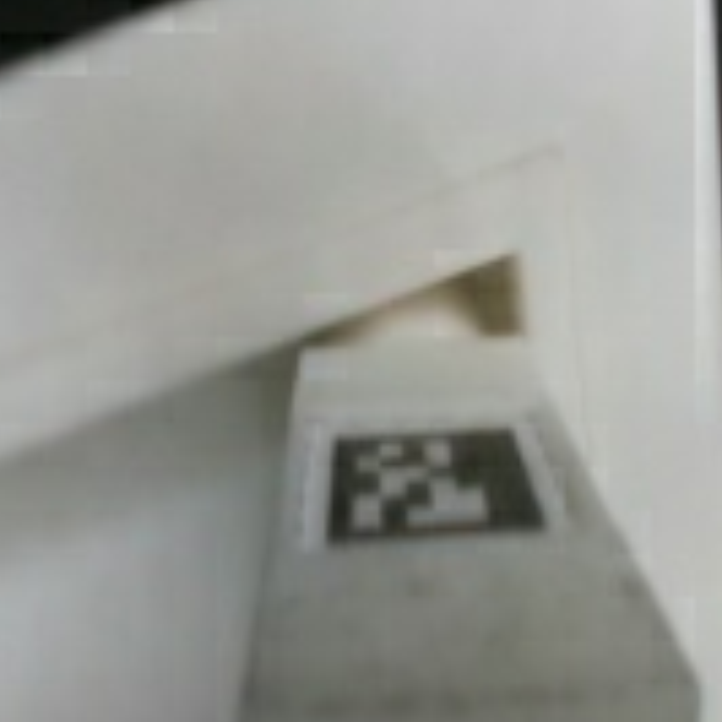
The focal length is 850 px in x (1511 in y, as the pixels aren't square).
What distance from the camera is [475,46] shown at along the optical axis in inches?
4.31

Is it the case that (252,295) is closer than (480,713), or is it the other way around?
(480,713)

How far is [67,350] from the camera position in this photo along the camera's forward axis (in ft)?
0.39

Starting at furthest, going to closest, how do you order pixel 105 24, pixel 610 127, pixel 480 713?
pixel 105 24 → pixel 610 127 → pixel 480 713

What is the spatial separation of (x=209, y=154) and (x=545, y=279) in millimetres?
45

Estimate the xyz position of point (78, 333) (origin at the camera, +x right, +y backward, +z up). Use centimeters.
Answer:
(-3.8, -11.7, 0.2)

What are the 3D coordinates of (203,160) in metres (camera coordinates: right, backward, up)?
(-0.020, -0.113, 0.015)

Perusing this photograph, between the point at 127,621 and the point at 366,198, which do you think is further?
the point at 127,621

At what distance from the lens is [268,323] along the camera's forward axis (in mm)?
116

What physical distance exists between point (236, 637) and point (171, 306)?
0.05 metres

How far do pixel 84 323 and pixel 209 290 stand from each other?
0.02 metres

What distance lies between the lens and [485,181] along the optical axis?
11.2 cm

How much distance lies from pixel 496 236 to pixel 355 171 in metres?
0.02

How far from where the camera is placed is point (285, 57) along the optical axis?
0.11m

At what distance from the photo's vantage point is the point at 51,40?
140 millimetres

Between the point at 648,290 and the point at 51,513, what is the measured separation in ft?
0.33

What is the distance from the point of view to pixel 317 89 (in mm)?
111

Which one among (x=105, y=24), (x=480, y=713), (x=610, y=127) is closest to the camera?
(x=480, y=713)

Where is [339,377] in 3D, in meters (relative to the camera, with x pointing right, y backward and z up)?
(-0.003, -0.118, -0.001)

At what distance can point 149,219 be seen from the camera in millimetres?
114

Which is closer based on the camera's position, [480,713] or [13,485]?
[480,713]

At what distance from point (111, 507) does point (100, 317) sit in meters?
0.04

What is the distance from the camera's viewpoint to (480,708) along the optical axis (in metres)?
0.06
